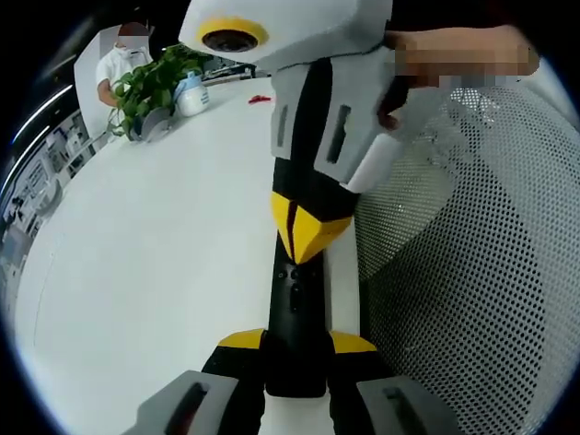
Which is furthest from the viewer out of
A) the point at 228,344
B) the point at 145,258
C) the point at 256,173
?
the point at 256,173

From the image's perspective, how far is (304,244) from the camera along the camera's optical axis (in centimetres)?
11.9

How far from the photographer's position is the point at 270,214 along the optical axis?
0.196 meters

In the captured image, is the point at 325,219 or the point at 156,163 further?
the point at 156,163

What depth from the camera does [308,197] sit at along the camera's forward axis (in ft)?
0.344

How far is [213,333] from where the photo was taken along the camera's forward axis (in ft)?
0.385

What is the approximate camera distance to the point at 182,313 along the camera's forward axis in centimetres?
12.7

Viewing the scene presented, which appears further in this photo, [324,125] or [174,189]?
[174,189]

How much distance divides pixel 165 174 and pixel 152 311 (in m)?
0.229

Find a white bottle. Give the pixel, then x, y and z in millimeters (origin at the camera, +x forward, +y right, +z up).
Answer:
(189, 94), at (454, -313, 388)

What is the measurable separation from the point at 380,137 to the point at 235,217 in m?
0.163

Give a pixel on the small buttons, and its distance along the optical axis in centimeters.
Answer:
[295,290], 13.1 centimeters

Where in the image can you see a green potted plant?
(150, 85)

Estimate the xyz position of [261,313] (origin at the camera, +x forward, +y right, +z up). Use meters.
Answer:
(0.129, -0.022, -0.070)

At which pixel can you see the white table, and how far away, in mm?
[159,237], 182 mm

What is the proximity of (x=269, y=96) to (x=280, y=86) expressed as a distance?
0.615 metres

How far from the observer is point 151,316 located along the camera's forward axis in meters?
0.122

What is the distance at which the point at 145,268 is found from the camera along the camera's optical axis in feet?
0.507

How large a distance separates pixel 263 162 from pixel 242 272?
0.166m

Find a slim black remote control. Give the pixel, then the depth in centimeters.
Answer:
(295, 320), 11.8 centimeters

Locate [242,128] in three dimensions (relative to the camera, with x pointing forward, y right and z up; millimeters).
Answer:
(370, -100, 187)

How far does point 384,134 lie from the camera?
0.204 feet
